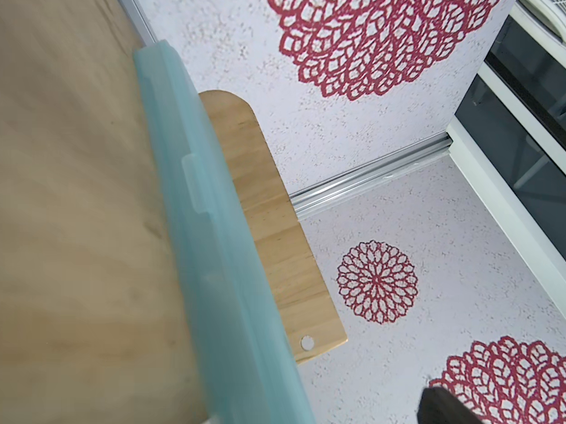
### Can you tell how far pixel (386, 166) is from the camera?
Approximately 71.1 centimetres.

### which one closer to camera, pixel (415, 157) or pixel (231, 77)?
Pixel (231, 77).

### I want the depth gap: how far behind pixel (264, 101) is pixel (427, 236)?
Approximately 21.2 centimetres.

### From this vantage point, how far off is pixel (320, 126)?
Approximately 54.5 centimetres.

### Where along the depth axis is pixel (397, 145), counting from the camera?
Approximately 69.4 centimetres.

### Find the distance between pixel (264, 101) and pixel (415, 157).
Approximately 42.5 centimetres.

